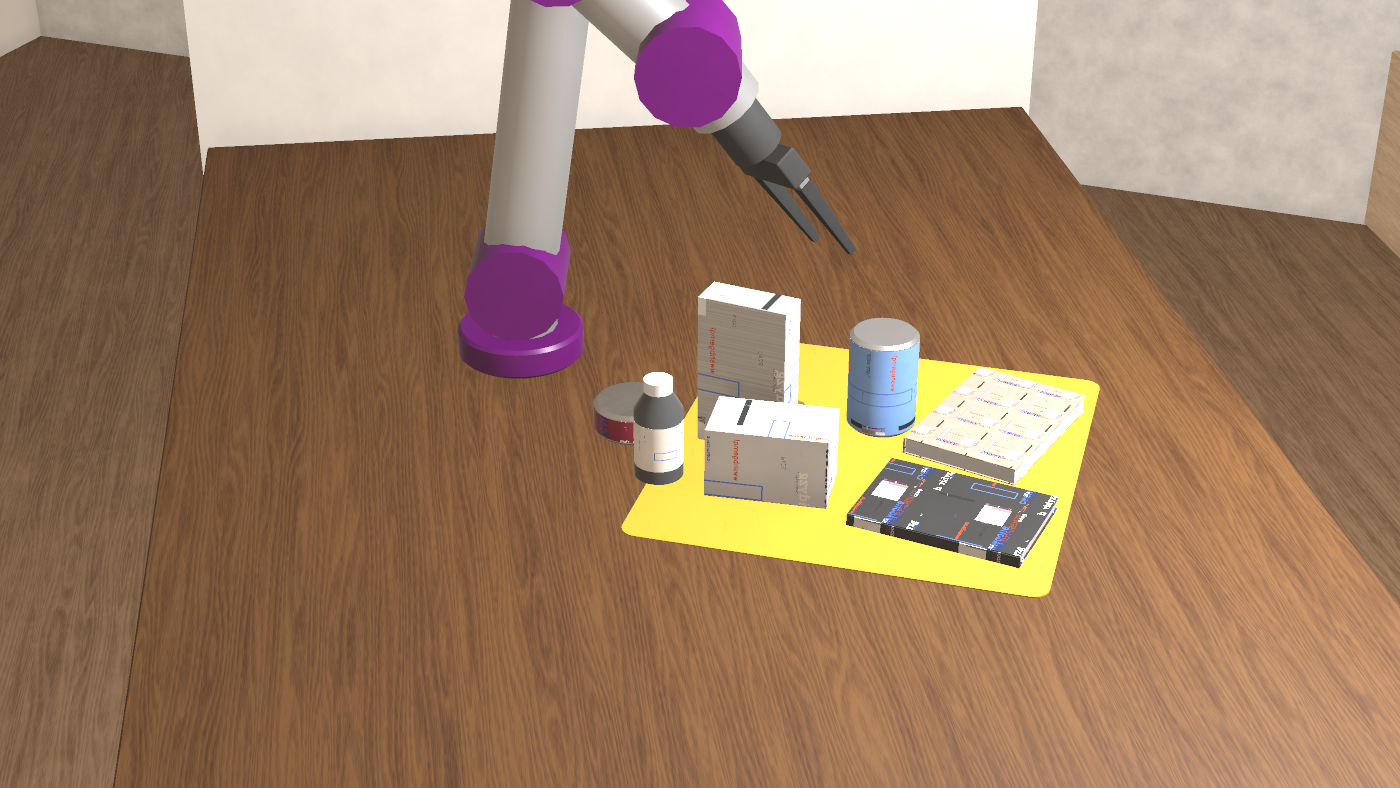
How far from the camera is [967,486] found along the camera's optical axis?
2.20 m

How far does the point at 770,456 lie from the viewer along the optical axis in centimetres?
217.0

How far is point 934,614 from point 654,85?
24.18 inches

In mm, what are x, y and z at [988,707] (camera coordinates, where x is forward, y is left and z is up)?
(1899, -253, -275)

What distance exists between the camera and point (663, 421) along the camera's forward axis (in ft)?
7.19

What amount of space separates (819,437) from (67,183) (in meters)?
3.05

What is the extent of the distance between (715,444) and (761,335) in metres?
0.13

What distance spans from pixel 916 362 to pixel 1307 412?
1.79m

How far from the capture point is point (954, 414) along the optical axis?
232.0 cm

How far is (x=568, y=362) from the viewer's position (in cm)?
244.9

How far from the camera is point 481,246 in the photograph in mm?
2422

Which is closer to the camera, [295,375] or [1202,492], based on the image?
[1202,492]

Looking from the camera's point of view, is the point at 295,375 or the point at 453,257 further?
the point at 453,257

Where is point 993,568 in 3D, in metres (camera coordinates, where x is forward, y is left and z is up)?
(2.091, -0.283, -0.168)

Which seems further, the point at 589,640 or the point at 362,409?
the point at 362,409

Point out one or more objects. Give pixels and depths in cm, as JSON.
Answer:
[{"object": "can", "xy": [882, 377], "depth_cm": 227.5}, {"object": "book", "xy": [995, 425], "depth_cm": 230.0}]

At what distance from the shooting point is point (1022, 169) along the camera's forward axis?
2.97m

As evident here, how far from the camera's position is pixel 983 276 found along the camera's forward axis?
266.9 centimetres
